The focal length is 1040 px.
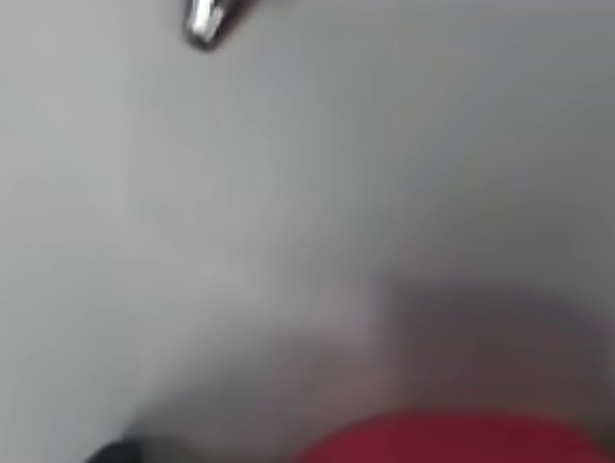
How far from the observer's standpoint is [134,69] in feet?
0.333

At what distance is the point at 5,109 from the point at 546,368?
61 millimetres

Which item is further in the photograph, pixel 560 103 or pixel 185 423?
pixel 185 423

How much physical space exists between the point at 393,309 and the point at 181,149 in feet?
0.090

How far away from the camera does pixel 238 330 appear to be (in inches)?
4.43

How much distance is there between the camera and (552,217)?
4.05 inches

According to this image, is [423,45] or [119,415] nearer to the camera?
[423,45]

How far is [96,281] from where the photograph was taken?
112 mm

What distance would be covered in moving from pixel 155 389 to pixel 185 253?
0.017m

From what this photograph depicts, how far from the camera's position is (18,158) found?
10.7cm

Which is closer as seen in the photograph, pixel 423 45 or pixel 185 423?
pixel 423 45

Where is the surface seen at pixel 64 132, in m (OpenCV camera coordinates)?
(-0.024, -0.010, 0.105)

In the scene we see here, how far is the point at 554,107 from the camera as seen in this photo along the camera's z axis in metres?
0.098

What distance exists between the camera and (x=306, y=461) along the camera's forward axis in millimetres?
113

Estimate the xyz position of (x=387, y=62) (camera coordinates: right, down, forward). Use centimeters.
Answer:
(0.8, -1.6, 9.8)

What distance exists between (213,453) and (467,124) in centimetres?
4.8

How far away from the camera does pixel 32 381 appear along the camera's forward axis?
118 mm

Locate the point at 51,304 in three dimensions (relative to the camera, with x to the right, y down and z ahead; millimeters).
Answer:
(-27, 8, 114)

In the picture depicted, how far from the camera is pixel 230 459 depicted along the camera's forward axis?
4.71 inches
